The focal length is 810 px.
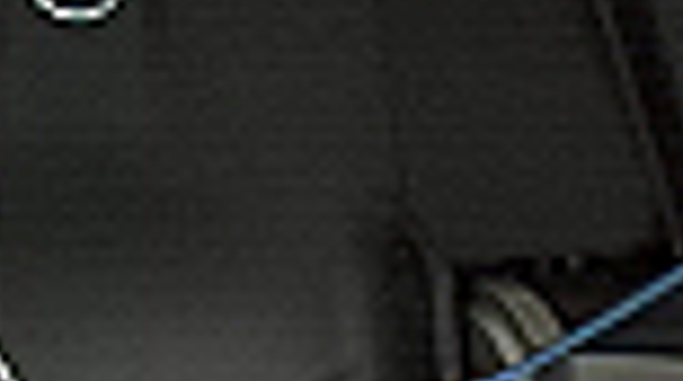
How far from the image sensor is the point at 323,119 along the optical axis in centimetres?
45.2

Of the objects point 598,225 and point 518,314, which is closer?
point 518,314

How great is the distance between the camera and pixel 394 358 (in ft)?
1.37

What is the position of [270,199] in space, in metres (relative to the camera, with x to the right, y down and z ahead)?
(-0.039, 0.004, 0.435)

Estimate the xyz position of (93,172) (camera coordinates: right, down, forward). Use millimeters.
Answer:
(-132, -9, 419)

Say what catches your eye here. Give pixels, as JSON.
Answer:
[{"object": "thin blue cable", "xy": [607, 314]}]

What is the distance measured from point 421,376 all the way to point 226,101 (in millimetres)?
178

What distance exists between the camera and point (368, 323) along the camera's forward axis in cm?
42.5

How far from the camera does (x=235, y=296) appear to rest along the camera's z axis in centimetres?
42.0

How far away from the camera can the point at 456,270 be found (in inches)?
19.16

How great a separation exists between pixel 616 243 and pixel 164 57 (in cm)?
29.6

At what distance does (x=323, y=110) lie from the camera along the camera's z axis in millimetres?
453

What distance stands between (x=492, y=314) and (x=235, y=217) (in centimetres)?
14.1

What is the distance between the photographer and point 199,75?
44.1 centimetres

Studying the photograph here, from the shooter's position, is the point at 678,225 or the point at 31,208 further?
the point at 678,225

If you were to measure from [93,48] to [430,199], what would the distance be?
21.3 centimetres

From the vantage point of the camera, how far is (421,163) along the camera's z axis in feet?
1.61

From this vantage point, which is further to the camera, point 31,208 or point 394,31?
point 394,31
